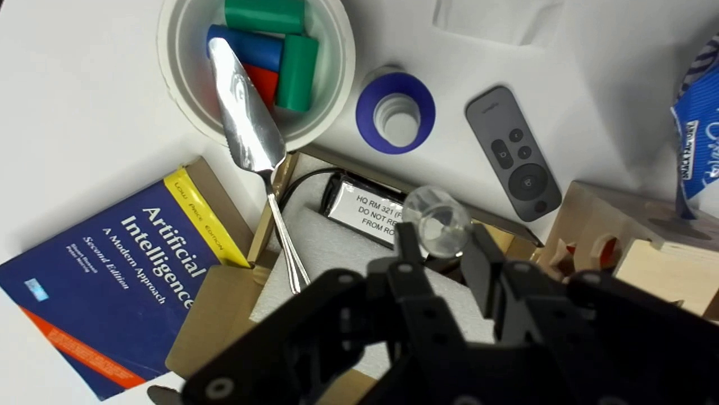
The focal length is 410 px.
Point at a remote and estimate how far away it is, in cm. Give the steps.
Pixel: (514, 152)
Edges: (491, 165), (536, 142)
Apparent size = sqrt((536 - 491)**2 + (165 - 142)**2) = 51 px
Physical size ~ 4.8 cm
Depth = focal length * physical size / apparent size = 410 * 4.8 / 51 = 38.6 cm
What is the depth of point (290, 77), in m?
0.350
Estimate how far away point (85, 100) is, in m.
0.393
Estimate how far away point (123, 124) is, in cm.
40.0
